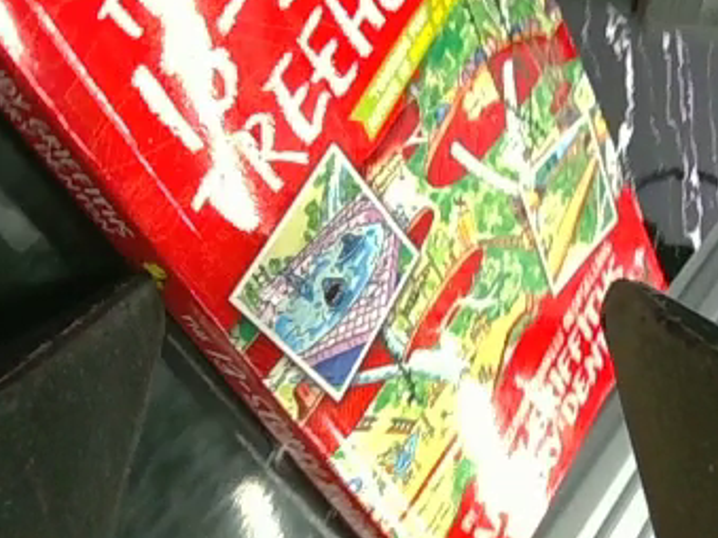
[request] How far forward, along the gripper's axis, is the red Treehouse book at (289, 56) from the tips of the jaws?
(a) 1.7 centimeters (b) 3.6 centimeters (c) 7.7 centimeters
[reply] b
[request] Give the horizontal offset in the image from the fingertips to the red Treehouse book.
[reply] 1.8 centimeters left
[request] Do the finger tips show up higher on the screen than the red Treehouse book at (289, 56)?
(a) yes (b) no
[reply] b
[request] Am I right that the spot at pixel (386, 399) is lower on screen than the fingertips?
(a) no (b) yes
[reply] b
